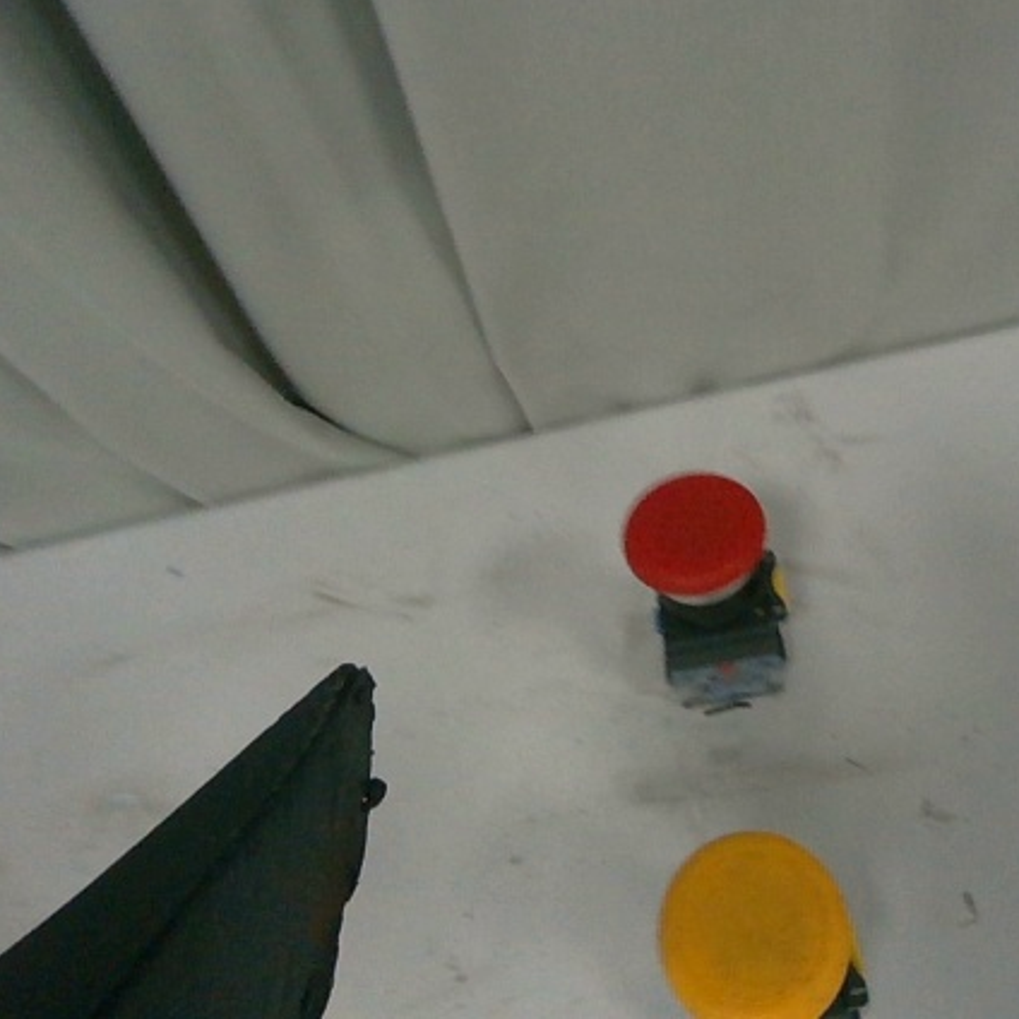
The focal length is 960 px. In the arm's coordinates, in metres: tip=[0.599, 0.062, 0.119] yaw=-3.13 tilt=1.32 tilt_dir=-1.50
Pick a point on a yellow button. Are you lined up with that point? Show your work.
Yellow button: pixel (758, 919)
Where the gripper would land if lowered straight down: (809, 987)
Gap right in the picture ≈ -0.009 m
Gap up in the picture ≈ 0.012 m
Picture right, in the arm's axes = (cos(yaw), sin(yaw)) = (cos(-3.13), sin(-3.13)) = (-1.000, -0.012)
Picture up, in the arm's axes = (-sin(yaw), cos(yaw)) = (0.012, -1.000)
Move = gap right * picture right + gap up * picture up = -0.009 * (-1.000, -0.012) + 0.012 * (0.012, -1.000) = (0.009, -0.012) m
Target = tip + move = (0.599, 0.062) + (0.009, -0.012) = (0.608, 0.050) m
Distance to move = sqrt(0.009^2 + (-0.012)^2) = 0.015 m
Lined up (within 0.02 m)? 0.015 < 0.02, so yes
